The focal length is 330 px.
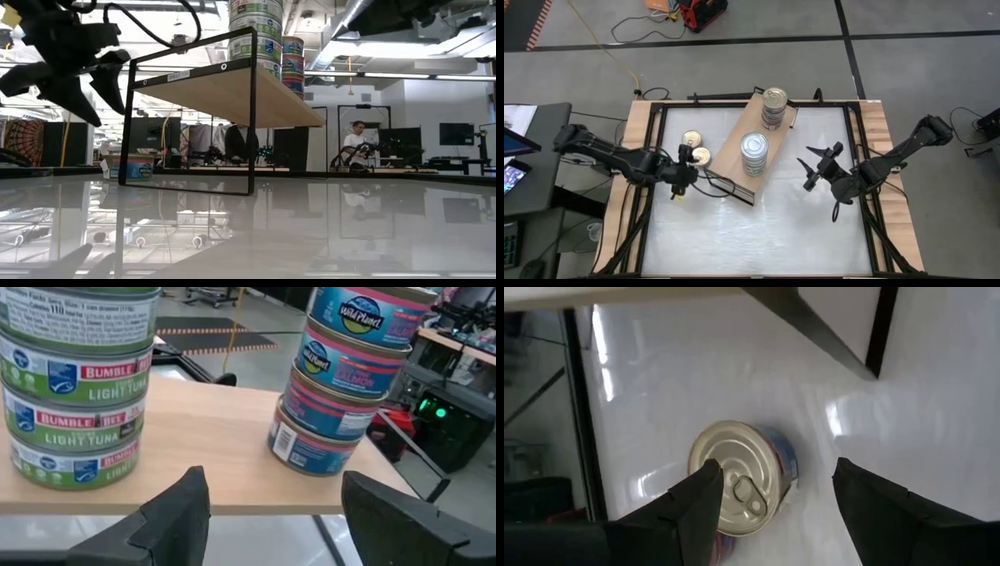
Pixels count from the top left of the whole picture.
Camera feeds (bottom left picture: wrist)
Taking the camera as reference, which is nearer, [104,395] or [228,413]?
[104,395]

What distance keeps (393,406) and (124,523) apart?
2402 millimetres

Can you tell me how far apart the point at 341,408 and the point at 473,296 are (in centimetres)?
454.4

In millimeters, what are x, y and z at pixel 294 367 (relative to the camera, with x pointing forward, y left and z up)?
(273, -39, 49)

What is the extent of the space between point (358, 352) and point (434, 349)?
2846 mm

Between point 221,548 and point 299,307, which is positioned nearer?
point 221,548

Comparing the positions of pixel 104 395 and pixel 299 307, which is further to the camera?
pixel 299 307

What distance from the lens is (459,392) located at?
96.12 inches

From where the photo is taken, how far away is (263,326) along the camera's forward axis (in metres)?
4.480

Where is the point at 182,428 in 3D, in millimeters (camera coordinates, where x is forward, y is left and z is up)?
(305, 61, -1)

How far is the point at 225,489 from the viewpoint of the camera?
252 millimetres

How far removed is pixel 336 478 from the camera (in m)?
0.301

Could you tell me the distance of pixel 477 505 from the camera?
6.847 feet

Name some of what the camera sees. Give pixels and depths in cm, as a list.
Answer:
- shelf (214, 439): 30.3 cm

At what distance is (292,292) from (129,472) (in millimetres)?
5921

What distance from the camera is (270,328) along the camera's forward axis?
4.518 meters

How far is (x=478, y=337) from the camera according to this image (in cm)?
257.2

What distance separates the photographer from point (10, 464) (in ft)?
0.708
